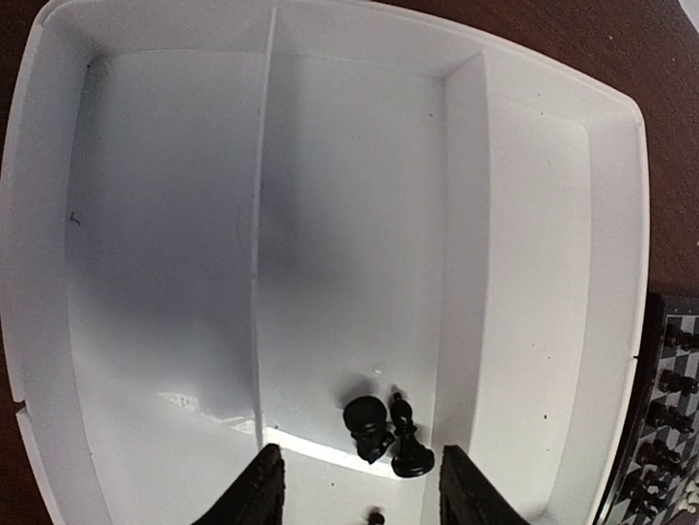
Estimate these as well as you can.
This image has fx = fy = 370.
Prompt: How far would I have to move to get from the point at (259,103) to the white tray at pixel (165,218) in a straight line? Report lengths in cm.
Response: 5.6 centimetres

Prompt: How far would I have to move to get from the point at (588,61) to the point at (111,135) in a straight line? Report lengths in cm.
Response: 27.0 centimetres

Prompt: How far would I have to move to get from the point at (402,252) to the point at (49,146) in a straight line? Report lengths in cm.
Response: 14.2 centimetres

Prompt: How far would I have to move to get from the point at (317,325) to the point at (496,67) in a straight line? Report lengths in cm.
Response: 13.0 centimetres

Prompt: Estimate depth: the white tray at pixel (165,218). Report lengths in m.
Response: I'd say 0.121 metres.

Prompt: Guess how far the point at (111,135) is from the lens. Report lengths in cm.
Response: Roughly 11.2 centimetres from the viewpoint.

